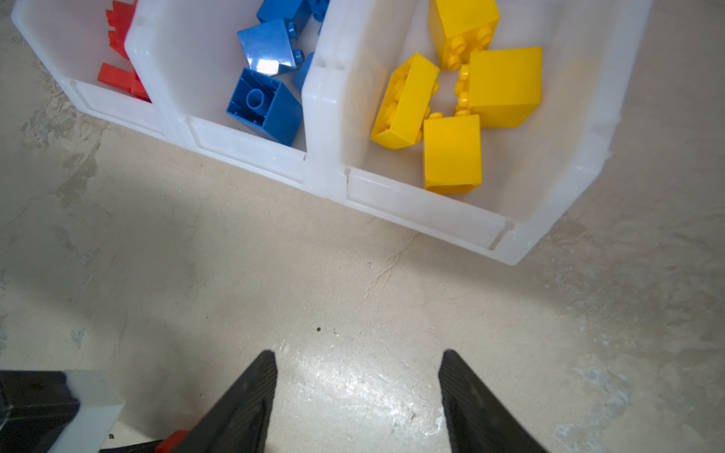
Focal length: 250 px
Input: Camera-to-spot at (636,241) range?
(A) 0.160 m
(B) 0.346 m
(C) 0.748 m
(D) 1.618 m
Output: (A) 0.160 m
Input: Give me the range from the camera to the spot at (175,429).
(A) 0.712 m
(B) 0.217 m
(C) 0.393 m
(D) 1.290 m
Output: (B) 0.217 m
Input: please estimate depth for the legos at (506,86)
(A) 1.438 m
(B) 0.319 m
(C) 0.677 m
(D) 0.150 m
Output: (D) 0.150 m
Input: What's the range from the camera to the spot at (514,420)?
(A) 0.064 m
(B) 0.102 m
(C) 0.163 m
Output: (A) 0.064 m
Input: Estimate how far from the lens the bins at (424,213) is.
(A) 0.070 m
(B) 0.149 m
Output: (B) 0.149 m
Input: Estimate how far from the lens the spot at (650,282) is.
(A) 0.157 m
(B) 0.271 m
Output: (A) 0.157 m
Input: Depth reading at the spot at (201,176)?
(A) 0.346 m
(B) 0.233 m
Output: (B) 0.233 m
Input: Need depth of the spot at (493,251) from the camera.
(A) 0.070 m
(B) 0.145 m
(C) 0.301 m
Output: (B) 0.145 m
